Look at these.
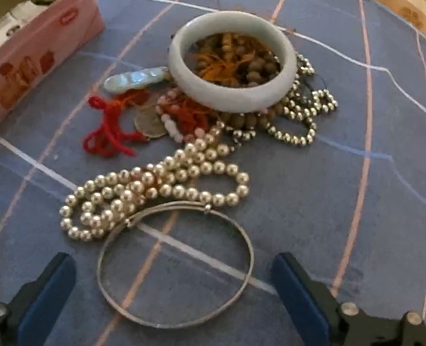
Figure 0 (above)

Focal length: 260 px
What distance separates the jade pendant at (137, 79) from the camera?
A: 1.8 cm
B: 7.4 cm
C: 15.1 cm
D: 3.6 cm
C
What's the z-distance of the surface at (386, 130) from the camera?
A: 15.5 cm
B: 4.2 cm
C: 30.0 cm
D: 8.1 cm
A
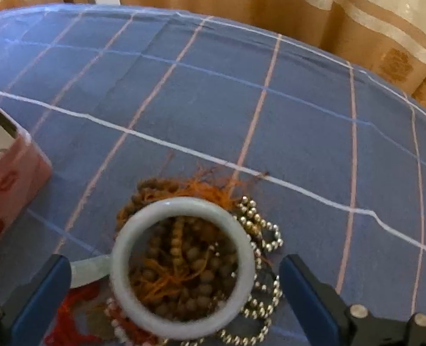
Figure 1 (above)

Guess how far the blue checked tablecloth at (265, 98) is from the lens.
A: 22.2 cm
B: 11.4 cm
A
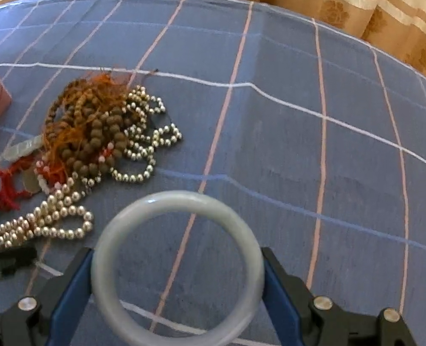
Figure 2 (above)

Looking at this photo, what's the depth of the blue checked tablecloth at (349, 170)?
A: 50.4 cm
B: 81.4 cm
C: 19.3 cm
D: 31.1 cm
C
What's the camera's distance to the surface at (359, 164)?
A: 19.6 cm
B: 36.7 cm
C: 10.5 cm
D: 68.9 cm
A
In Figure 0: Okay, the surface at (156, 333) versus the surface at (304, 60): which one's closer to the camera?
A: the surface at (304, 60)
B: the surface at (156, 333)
B
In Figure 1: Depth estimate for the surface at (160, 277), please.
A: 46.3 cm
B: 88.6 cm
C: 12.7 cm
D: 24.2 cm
C
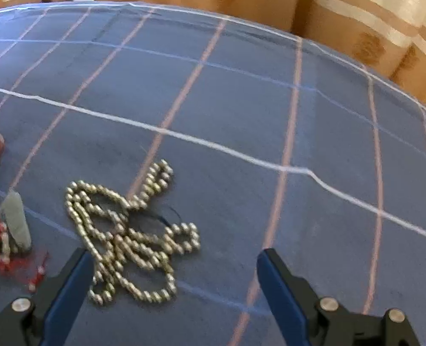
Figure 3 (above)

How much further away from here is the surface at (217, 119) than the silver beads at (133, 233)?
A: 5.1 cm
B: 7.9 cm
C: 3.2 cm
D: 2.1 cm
A
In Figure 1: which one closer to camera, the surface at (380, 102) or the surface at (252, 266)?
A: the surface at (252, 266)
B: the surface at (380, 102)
A
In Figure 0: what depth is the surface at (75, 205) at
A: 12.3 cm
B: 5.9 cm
A
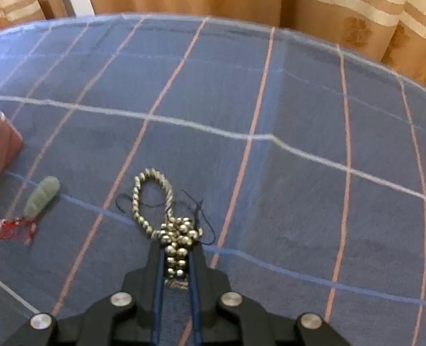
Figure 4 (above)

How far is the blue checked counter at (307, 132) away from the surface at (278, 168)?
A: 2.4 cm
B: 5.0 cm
B
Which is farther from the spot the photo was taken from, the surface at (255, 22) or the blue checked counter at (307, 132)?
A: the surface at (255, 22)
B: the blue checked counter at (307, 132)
A
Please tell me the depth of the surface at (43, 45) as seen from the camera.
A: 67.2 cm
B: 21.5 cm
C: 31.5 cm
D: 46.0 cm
C
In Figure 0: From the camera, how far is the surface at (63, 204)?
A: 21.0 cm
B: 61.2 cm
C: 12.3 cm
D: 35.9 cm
C
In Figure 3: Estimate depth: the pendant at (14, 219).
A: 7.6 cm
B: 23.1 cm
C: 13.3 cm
C
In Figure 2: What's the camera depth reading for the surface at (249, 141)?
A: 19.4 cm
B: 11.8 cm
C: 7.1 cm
A
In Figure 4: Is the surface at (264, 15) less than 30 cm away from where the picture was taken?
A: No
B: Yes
A
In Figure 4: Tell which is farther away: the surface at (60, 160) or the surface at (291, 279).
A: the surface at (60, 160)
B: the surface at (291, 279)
A
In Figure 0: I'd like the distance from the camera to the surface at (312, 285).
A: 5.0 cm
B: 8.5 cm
B
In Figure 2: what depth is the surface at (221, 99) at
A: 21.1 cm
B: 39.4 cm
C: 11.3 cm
A
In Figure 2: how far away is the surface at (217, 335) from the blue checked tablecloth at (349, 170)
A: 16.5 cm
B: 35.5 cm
A
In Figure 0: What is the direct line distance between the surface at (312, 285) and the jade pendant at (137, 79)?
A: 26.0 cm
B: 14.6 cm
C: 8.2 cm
B
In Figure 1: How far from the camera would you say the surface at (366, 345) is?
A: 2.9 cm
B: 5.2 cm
B
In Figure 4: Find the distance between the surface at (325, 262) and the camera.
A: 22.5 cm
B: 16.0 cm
B
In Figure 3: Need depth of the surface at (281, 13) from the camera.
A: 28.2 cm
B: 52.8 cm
B
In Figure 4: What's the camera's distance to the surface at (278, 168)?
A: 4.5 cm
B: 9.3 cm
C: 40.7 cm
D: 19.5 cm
D
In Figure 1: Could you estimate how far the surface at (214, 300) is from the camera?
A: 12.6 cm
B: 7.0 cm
A
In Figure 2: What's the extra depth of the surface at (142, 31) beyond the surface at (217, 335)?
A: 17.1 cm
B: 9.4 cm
A
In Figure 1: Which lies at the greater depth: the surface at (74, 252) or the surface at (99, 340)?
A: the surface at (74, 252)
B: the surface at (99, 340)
A
